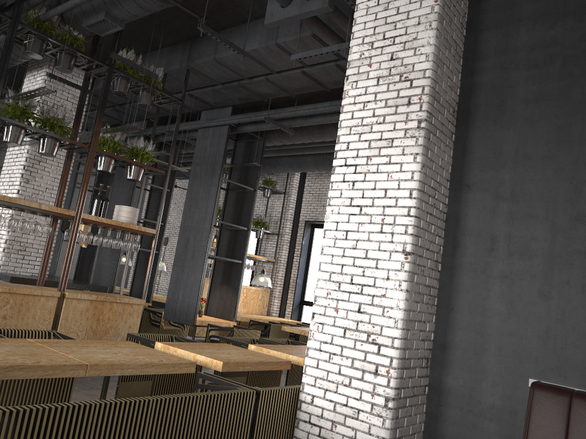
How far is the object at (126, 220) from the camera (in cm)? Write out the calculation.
Opposite edges: (112, 219), (136, 221)
Real size ≈ 34.0 cm
Size in the image = √((136 - 112)² + (221 - 219)²) = 24 px
Focal length ≈ 510 px
Depth = focal length · real size / size in the image = 510 · 34.0 / 24 = 722.5 cm
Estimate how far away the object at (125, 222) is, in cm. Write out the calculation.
Opposite edges: (112, 220), (136, 221)
Real size ≈ 34.4 cm
Size in the image = √((136 - 112)² + (221 - 220)²) = 24 px
Depth = focal length · real size / size in the image = 510 · 34.4 / 24 = 731.0 cm
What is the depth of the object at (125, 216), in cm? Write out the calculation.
Opposite edges: (112, 216), (137, 216)
Real size ≈ 35.2 cm
Size in the image = 137 - 112 = 25 px
Depth = focal length · real size / size in the image = 510 · 35.2 / 25 = 718.1 cm
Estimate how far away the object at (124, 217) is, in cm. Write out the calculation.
Opposite edges: (112, 217), (137, 218)
Real size ≈ 34.6 cm
Size in the image = √((137 - 112)² + (218 - 217)²) = 25 px
Depth = focal length · real size / size in the image = 510 · 34.6 / 25 = 705.8 cm
